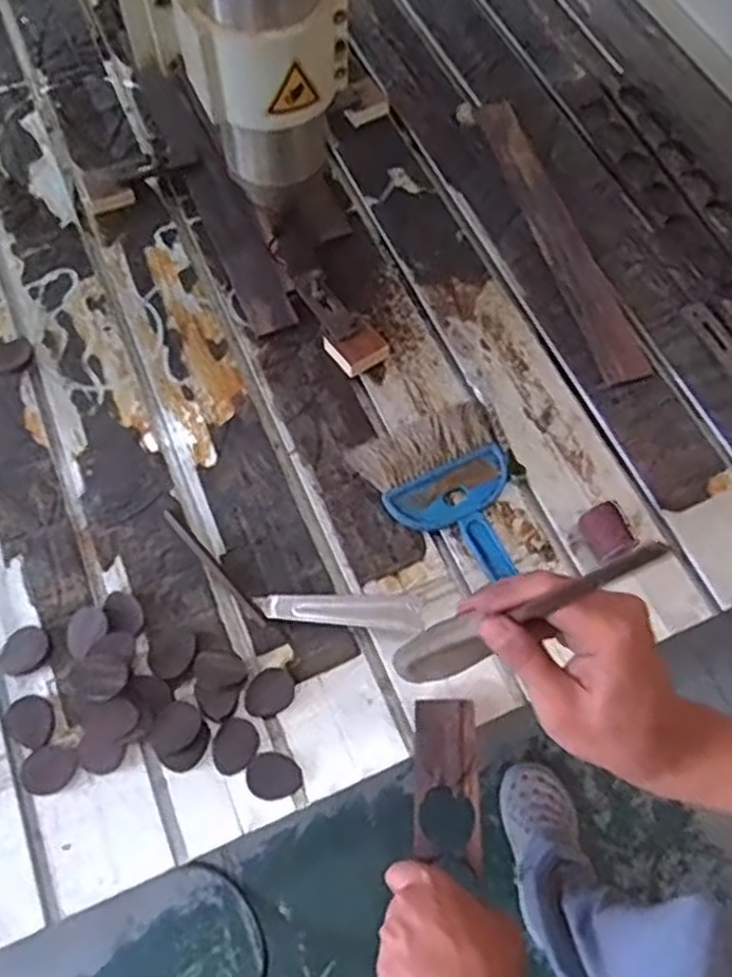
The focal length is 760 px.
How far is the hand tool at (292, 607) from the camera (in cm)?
66.0
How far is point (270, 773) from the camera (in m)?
0.609
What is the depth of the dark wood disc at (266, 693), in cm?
63.6
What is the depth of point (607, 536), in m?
0.676
